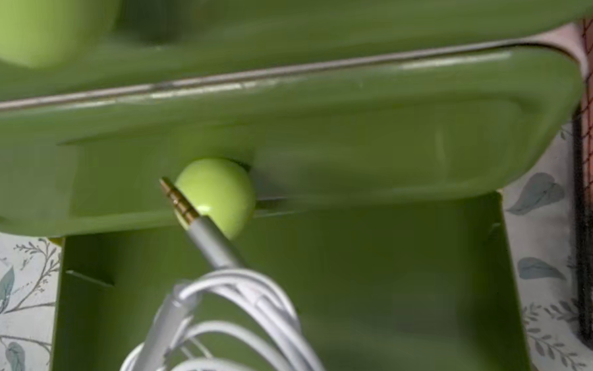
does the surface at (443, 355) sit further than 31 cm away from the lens no
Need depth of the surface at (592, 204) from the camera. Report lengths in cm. approximately 21.1 cm
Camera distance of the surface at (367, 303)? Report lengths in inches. approximately 8.5 in
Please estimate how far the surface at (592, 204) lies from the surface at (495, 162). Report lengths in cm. approximately 12.4 cm
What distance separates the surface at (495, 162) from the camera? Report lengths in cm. approximately 12.7 cm
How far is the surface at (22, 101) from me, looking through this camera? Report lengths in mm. approximately 108 mm
